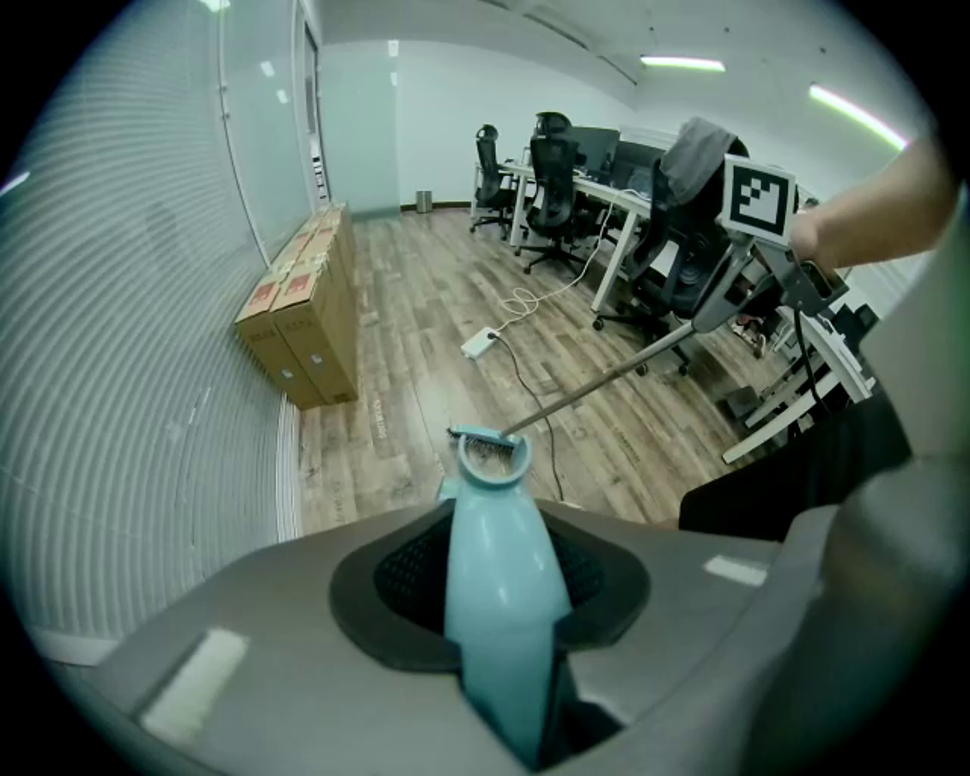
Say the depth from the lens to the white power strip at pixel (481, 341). approx. 109.6cm
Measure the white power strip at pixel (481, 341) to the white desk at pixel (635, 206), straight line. approx. 113.3cm
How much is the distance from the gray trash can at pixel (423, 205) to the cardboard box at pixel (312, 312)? approx. 332.0cm
